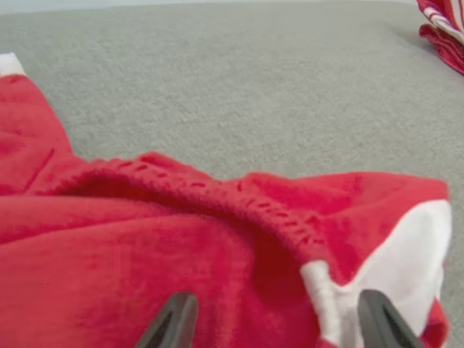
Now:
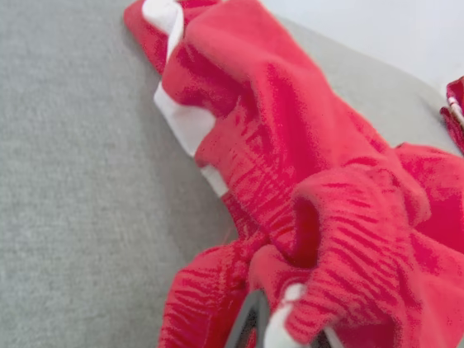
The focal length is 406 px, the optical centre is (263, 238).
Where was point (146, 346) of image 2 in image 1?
out of view
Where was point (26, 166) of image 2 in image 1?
out of view
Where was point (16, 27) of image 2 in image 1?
out of view
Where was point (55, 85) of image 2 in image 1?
out of view
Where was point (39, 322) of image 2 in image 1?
out of view
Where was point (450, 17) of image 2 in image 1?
out of view
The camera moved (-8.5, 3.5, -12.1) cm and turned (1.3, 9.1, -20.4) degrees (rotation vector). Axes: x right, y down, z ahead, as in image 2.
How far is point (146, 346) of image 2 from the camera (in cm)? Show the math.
In image 1: out of view, so can't triangulate
Depth ~ 14.3 cm
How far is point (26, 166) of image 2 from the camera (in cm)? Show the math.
In image 1: out of view, so can't triangulate
Depth ~ 15.0 cm
